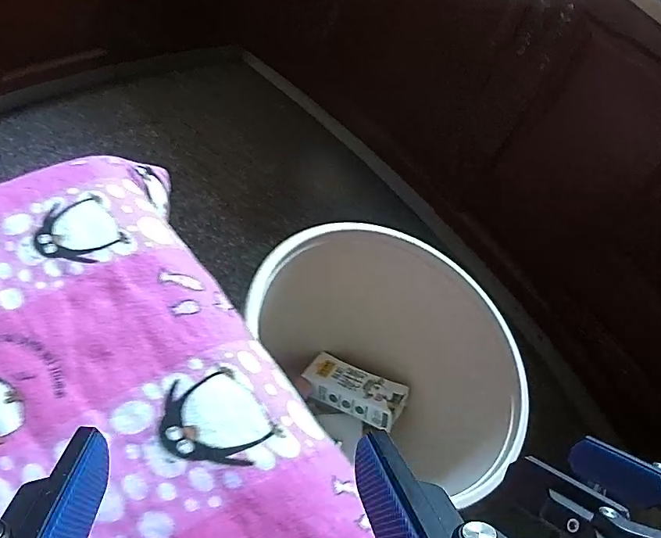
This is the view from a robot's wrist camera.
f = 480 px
Point (164, 531) appears at a camera distance of 17.2 cm.
In terms of distance to the camera, between point (601, 425) and point (402, 526) the larger belongs to point (601, 425).
Between point (171, 173) and point (371, 389), the lens is nearest to point (371, 389).
